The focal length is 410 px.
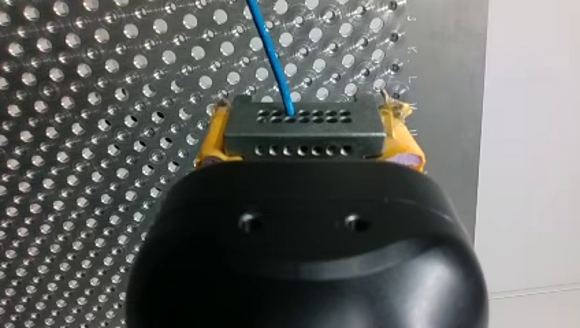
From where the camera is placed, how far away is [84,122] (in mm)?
301

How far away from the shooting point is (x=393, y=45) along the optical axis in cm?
27.7

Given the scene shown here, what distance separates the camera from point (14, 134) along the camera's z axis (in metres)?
0.305

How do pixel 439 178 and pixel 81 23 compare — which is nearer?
pixel 81 23

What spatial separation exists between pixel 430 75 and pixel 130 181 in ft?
0.781

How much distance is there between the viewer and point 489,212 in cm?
92.1

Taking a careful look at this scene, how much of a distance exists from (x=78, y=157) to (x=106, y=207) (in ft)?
0.150

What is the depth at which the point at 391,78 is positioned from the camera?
0.288 m

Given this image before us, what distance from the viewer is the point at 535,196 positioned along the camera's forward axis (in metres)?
0.902

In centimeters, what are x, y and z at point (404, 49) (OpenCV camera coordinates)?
(7.8, -8.0, 27.9)

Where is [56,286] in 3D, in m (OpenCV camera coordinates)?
(-0.210, 0.107, 0.372)

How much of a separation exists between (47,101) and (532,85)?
82.0 centimetres

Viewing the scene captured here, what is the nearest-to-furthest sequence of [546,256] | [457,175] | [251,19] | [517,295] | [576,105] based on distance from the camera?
[251,19]
[457,175]
[576,105]
[546,256]
[517,295]

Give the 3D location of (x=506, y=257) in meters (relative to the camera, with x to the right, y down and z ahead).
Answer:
(0.517, 0.212, 0.978)

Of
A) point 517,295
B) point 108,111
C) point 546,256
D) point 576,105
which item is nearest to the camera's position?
point 108,111

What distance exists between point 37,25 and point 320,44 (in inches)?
7.38

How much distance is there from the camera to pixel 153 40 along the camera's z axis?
276 mm

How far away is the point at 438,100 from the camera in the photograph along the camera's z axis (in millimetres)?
295

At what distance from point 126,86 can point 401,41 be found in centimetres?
19.2

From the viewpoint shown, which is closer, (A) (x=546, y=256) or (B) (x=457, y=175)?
(B) (x=457, y=175)

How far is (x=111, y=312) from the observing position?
38.8cm

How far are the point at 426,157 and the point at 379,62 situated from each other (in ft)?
0.278

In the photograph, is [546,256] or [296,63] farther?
[546,256]
